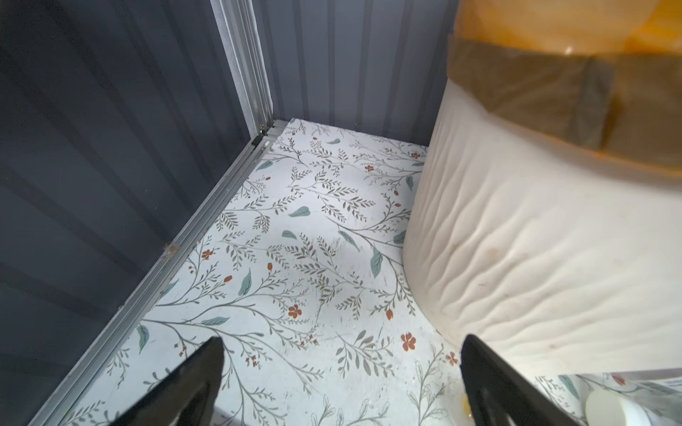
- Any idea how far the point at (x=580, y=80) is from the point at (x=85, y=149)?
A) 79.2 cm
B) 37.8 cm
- B
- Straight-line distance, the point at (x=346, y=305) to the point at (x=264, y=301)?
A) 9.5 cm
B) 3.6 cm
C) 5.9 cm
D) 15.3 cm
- A
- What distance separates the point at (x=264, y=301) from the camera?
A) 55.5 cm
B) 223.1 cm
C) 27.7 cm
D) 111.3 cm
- C
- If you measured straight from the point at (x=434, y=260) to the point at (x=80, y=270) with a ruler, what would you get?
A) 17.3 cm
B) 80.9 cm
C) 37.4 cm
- C
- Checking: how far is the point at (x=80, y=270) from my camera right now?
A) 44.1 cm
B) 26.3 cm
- B
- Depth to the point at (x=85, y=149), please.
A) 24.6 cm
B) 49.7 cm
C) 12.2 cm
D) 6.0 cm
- A
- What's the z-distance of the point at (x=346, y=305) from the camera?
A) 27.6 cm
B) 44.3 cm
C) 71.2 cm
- A
